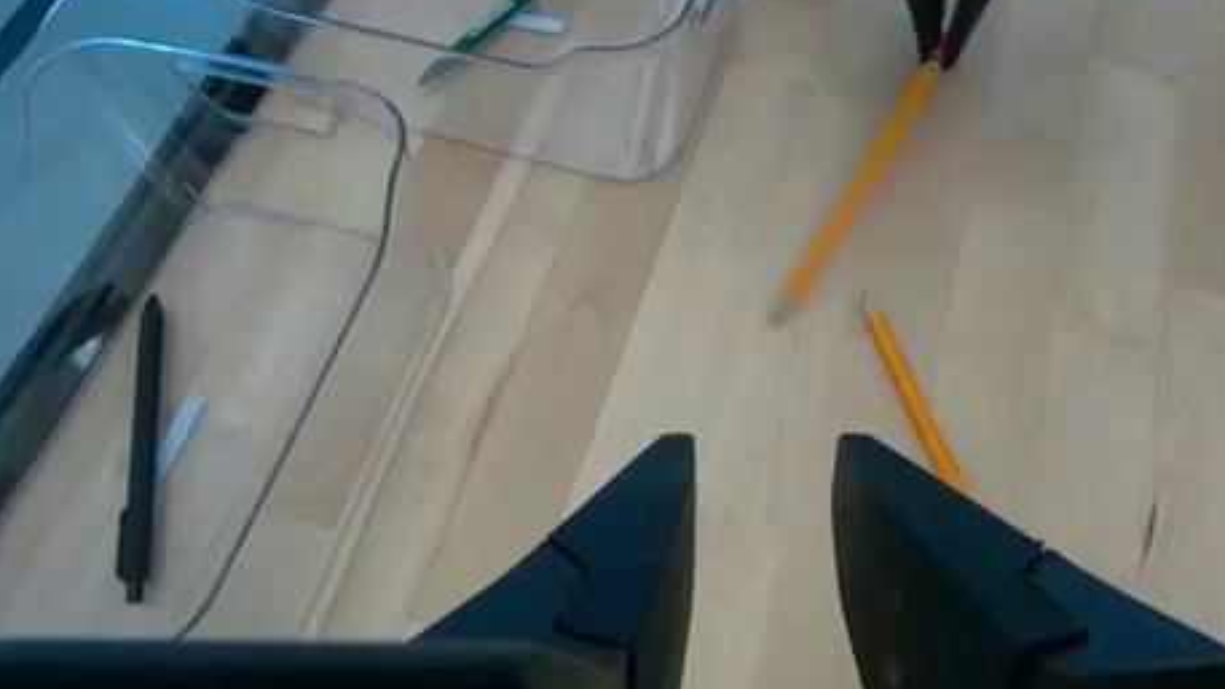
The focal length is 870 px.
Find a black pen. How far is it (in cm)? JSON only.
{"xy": [135, 545], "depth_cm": 36.2}
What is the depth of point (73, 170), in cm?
40.8
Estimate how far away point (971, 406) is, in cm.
38.6
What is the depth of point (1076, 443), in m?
0.376
